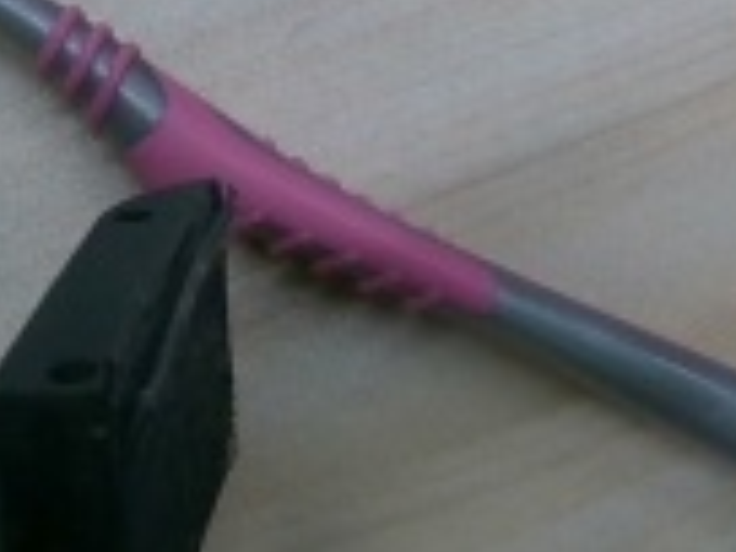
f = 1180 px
Between pixel (451,246) and pixel (192,527), which is further from where the shot was taken? Answer: Pixel (451,246)
Pixel (338,105) is how far from the camera (centimetres)? Roughly is fine. Answer: 13cm
Distance from pixel (662,338) to pixel (338,105) (centimetres)? Roughly is fine. Answer: 4cm
From pixel (635,289), how far is pixel (430,29) (centimetres)? Roughly is fine. Answer: 4cm
Distance from camera to pixel (635,289): does it exceed 20cm? Answer: Nope
how about pixel (430,29), is it farther than 30cm from the camera Answer: Nope
What's the camera depth reading for pixel (662,338) (centimetres)? Roughly is fine. Answer: 13cm
Is pixel (343,246) nearer than 6cm to the camera or not? Answer: Nope
